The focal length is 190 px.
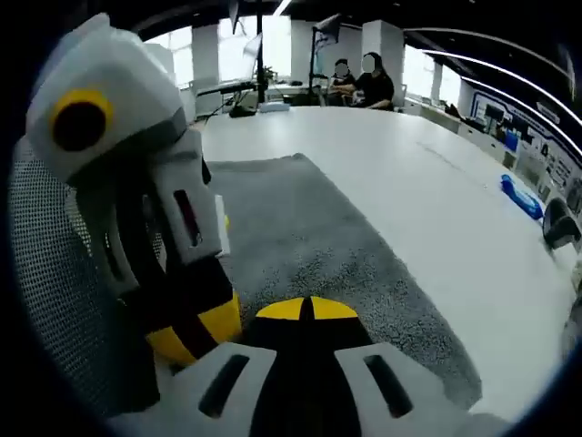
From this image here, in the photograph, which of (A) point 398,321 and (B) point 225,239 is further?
(A) point 398,321

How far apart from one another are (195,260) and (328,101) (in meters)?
2.48

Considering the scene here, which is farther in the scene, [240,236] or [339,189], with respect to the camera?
[339,189]

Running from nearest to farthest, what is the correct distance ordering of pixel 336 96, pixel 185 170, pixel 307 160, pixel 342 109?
pixel 185 170
pixel 307 160
pixel 342 109
pixel 336 96

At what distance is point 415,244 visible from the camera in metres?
0.17

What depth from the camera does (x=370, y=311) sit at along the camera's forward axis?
0.379 ft

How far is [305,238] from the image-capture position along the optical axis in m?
0.17

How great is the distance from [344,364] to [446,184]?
0.35m

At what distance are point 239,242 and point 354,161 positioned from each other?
0.755 ft

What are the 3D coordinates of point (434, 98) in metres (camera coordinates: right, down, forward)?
(4.115, -3.520, 4.103)

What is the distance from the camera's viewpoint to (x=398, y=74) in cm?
313.0

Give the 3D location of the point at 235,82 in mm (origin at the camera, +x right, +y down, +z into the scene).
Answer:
(-293, -580, 678)

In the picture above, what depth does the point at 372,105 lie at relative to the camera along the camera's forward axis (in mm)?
1844

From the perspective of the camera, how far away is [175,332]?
0.06 metres

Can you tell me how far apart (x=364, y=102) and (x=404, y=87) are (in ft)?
2.13

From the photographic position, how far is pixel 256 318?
7.8 centimetres

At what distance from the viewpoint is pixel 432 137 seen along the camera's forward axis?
1.744 feet

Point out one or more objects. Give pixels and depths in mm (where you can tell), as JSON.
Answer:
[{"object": "towel", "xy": [309, 238], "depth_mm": 171}, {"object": "white table", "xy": [382, 174], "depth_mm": 276}, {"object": "blue pack", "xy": [522, 195]}]
